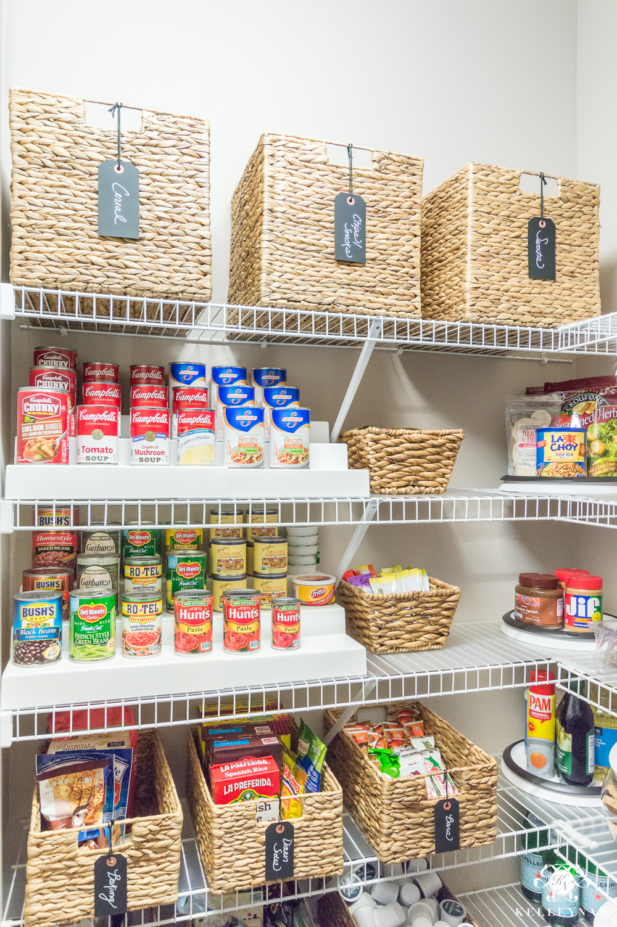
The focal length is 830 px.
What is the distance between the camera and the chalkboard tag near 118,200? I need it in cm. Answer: Close to 125.2 cm.
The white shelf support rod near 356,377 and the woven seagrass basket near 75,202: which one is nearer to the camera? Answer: The nearer one is the woven seagrass basket.
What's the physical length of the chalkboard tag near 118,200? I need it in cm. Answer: It comes to about 11.7 cm.
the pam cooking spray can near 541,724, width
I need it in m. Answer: Close to 0.053 m.
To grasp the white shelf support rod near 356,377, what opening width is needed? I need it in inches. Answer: Something like 0.7 in.
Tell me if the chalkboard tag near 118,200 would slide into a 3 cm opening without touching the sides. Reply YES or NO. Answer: NO
